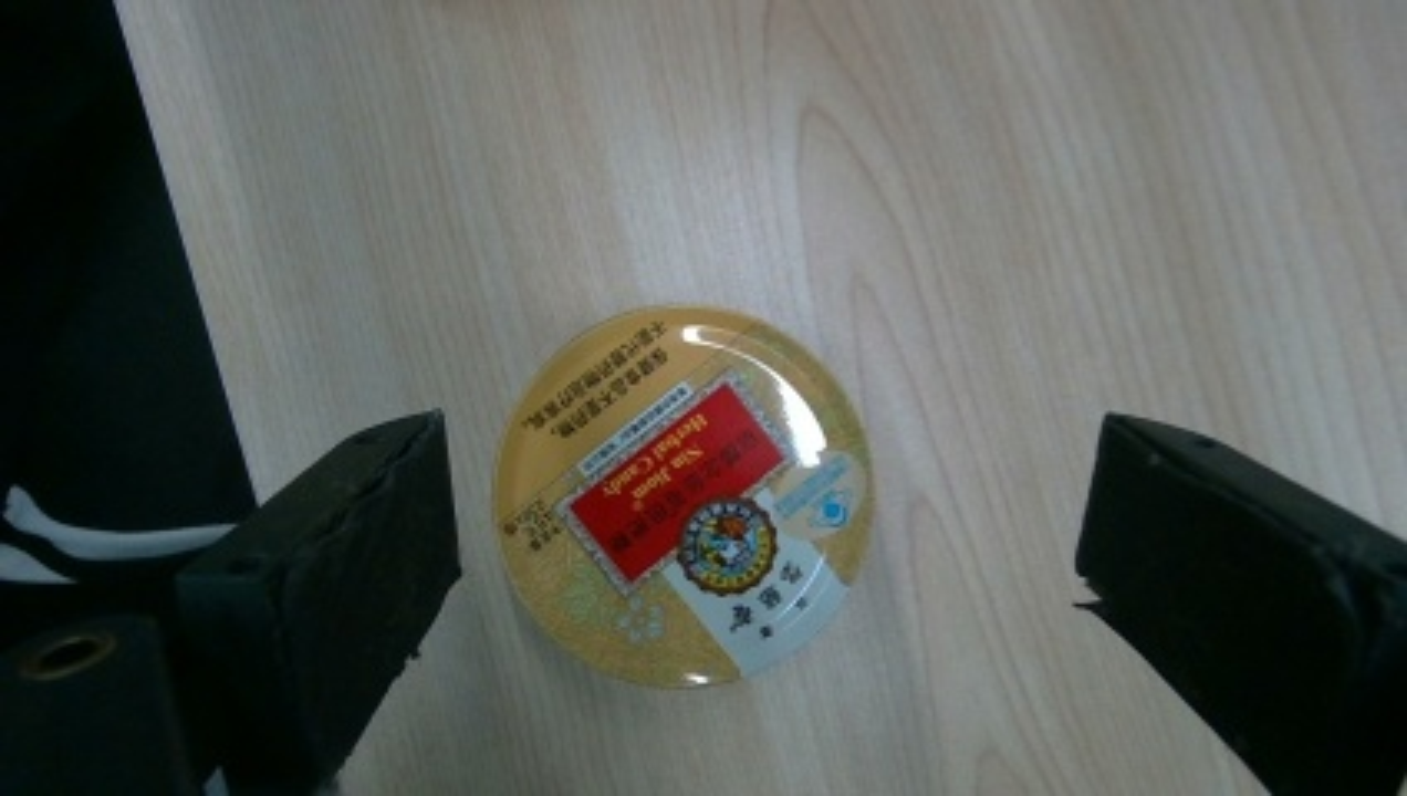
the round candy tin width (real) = 67 mm
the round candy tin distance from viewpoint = 129 mm
